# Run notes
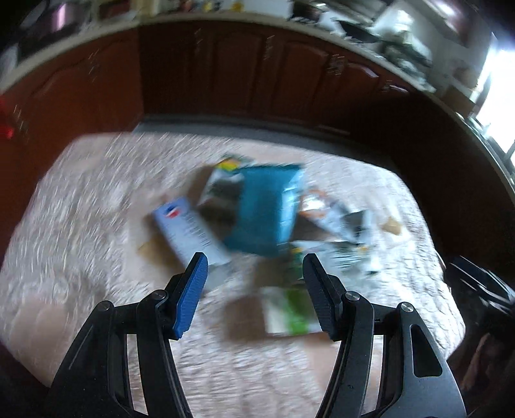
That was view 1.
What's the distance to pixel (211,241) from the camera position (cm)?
Measured from the camera, pixel (211,241) is 22.1 centimetres away.

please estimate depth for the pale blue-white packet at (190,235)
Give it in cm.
The depth of the pale blue-white packet at (190,235) is 22.0 centimetres.

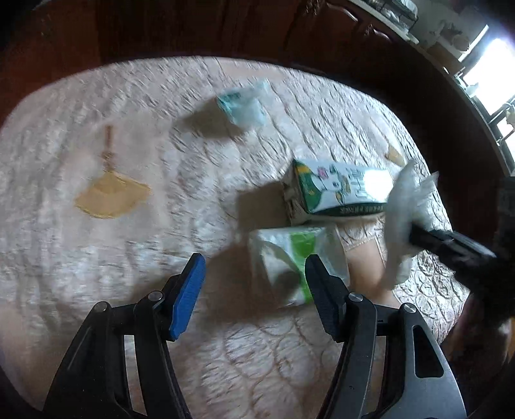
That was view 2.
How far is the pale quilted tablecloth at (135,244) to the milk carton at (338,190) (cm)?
Measured in 3D, the distance from the pale quilted tablecloth at (135,244) to the milk carton at (338,190) is 16.2 centimetres.

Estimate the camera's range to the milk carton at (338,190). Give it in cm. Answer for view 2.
Seen from the camera, the milk carton at (338,190) lies at a depth of 14.7 centimetres.

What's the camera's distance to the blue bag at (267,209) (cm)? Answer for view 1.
The camera is separated from the blue bag at (267,209) by 21.1 centimetres.

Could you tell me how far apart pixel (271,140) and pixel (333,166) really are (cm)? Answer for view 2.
The estimated distance from pixel (333,166) to pixel (271,140) is 7.2 centimetres.

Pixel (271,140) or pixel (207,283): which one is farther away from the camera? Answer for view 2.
Ranking pixel (271,140) and pixel (207,283) by depth, the farther comes out as pixel (271,140).

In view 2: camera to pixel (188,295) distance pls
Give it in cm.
Looking through the camera, pixel (188,295) is about 8.6 centimetres away.

